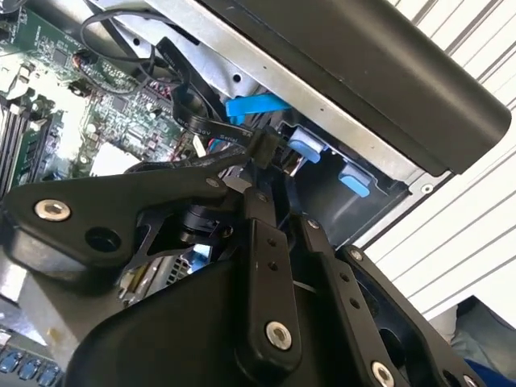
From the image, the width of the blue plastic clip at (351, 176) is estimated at 1.5 centimeters.
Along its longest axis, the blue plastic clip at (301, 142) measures 1.6 centimeters.
